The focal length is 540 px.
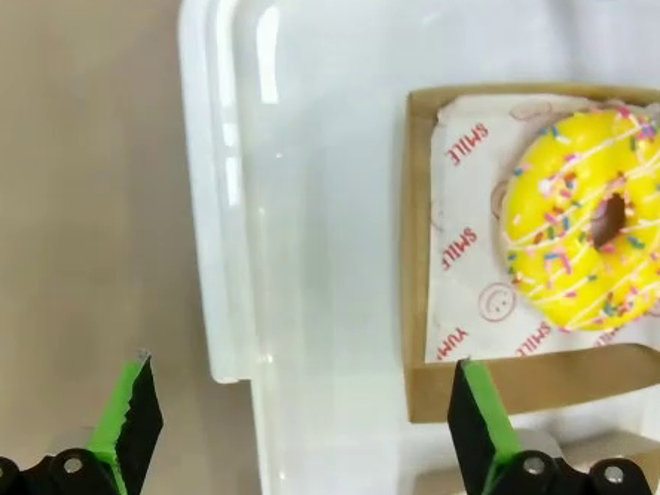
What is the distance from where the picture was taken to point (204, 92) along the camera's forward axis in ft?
0.615

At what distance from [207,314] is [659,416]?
259mm

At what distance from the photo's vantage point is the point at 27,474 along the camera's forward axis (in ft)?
0.299

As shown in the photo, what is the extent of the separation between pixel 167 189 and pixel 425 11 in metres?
0.131

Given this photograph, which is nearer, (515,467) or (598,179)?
(515,467)

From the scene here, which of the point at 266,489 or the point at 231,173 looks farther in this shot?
the point at 266,489

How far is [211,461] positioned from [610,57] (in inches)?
10.74

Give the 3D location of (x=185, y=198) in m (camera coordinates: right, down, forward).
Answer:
(-0.061, -0.021, 0.221)

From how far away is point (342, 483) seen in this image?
25.7 centimetres

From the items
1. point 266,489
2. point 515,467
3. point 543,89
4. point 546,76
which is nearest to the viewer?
point 515,467

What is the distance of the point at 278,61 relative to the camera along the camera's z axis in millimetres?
204

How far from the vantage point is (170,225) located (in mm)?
224

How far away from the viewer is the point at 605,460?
95mm

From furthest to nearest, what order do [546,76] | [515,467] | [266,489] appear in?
[266,489], [546,76], [515,467]

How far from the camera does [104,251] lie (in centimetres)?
22.4

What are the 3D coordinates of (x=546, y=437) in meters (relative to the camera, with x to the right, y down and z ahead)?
(0.048, 0.042, 0.108)

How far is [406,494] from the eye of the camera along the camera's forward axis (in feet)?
0.858

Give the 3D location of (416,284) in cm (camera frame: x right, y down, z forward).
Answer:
(3.7, 1.6, 22.8)

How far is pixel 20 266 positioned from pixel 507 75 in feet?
0.770

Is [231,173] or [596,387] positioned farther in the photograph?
[596,387]

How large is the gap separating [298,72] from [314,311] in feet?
0.329

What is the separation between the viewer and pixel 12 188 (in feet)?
0.700

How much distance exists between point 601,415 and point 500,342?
0.085 meters
